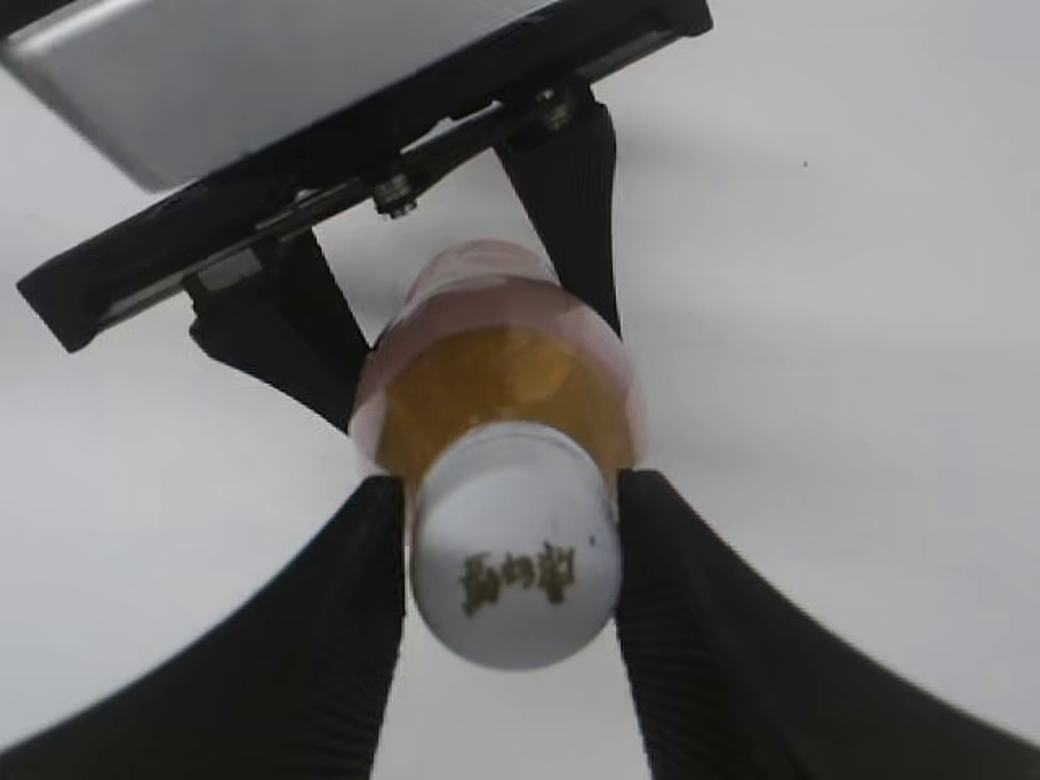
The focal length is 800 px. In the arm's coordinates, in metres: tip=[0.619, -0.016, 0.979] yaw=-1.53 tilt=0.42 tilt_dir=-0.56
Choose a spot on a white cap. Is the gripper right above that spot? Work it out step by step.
White cap: pixel (515, 563)
Where the gripper would land: (516, 527)
Offset right in the image ≈ -0.005 m
Offset up in the image ≈ 0.001 m
Image right, in the arm's axes = (cos(yaw), sin(yaw)) = (cos(-1.53), sin(-1.53)) = (0.041, -0.999)
Image up, in the arm's axes = (-sin(yaw), cos(yaw)) = (0.999, 0.041)
Move = offset right * image right + offset up * image up = -0.005 * (0.041, -0.999) + 0.001 * (0.999, 0.041) = (0.001, 0.005) m
Target = tip + move = (0.619, -0.016) + (0.001, 0.005) = (0.620, -0.011) m
Length of the move = sqrt(0.001^2 + 0.005^2) = 0.005 m
Lined up (within 0.02 m)? 0.005 < 0.02, so yes
